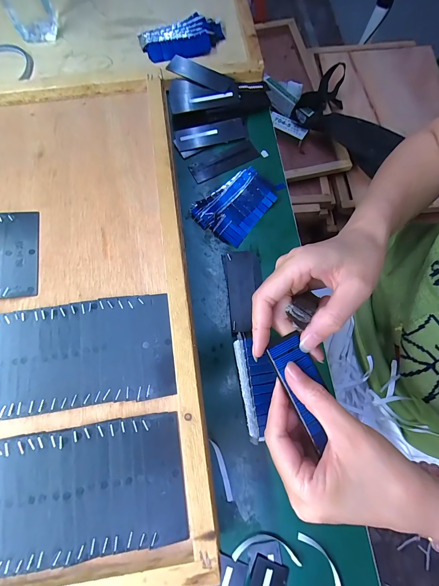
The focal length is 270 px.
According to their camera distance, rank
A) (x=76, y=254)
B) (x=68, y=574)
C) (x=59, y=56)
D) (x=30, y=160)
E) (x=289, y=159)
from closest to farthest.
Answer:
(x=68, y=574)
(x=76, y=254)
(x=30, y=160)
(x=59, y=56)
(x=289, y=159)

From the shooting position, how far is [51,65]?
395mm

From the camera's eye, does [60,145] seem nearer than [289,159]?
Yes

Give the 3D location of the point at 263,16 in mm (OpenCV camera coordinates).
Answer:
(167, -1052, 1039)

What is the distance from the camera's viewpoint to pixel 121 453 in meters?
0.221

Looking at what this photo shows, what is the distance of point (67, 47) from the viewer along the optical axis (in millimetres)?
402

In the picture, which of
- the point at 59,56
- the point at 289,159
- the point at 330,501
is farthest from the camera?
the point at 289,159

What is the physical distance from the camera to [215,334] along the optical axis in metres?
0.302

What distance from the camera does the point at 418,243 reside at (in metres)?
0.339

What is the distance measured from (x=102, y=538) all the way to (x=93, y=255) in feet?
0.777

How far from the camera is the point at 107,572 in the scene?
0.197 metres

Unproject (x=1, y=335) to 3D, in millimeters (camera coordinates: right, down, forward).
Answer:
(-196, 38, 246)

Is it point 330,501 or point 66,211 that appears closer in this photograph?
point 330,501

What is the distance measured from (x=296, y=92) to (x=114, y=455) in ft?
2.445

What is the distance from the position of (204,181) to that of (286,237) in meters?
0.128

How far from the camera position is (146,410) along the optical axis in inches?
9.22

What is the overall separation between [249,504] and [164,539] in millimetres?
89

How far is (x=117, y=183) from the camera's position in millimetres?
297

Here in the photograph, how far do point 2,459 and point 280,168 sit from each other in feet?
1.350

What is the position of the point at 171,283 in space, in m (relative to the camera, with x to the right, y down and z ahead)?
(-0.044, -0.009, 0.249)

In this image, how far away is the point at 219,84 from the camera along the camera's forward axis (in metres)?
0.365

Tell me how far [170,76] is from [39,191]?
0.237 m
